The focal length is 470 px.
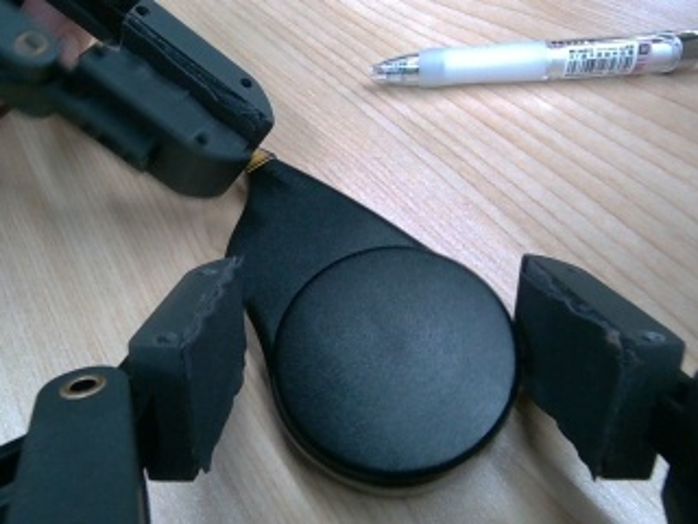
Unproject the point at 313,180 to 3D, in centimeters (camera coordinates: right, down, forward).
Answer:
(-0.9, -2.0, 11.7)

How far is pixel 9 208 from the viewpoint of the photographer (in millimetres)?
149

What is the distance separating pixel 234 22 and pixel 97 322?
131mm

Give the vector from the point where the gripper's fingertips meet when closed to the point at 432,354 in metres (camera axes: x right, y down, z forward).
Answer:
(0.008, 0.008, -0.027)

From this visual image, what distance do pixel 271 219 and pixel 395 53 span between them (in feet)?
0.304

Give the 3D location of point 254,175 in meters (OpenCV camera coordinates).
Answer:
(-0.025, -0.023, 0.126)

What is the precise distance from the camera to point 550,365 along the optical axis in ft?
0.265

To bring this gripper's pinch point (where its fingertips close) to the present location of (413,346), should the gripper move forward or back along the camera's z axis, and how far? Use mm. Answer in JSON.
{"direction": "back", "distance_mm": 25}

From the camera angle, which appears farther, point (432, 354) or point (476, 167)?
point (476, 167)

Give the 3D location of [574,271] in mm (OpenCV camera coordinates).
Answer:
(40, 2, 85)

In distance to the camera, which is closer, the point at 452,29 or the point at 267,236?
the point at 267,236

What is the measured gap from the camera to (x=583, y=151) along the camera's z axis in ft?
0.443

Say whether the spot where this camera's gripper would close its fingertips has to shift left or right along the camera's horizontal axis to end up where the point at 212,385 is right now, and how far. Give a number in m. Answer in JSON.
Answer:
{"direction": "left", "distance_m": 0.028}

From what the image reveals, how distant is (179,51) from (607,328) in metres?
0.106

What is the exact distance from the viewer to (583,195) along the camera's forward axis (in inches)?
5.01

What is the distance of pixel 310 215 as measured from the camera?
110 millimetres

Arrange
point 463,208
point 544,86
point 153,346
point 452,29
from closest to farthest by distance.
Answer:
point 153,346 → point 463,208 → point 544,86 → point 452,29

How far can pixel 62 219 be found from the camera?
14.4 cm

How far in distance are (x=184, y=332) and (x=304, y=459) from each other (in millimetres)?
48

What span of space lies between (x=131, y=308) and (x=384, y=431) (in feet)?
0.259

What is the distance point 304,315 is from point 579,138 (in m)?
0.100

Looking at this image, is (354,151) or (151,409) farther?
(354,151)

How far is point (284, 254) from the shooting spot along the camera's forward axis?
104mm

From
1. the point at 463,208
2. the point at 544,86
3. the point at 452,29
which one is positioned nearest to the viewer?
the point at 463,208

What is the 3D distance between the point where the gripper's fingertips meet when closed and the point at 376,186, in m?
0.039

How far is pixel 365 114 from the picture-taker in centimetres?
15.3

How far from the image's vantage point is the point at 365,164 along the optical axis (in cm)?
14.1
